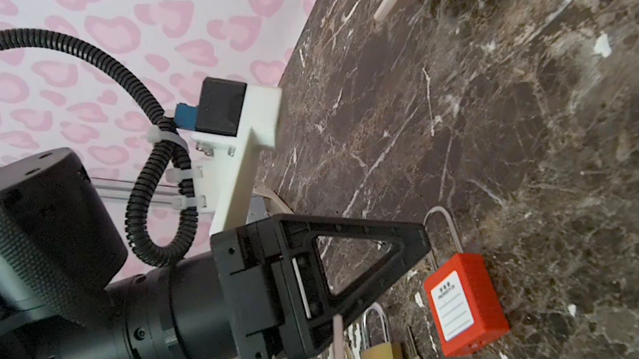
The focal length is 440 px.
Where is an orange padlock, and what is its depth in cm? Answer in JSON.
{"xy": [472, 323], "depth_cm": 24.1}
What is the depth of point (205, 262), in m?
0.226
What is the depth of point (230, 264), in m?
0.195
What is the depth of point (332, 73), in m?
0.501
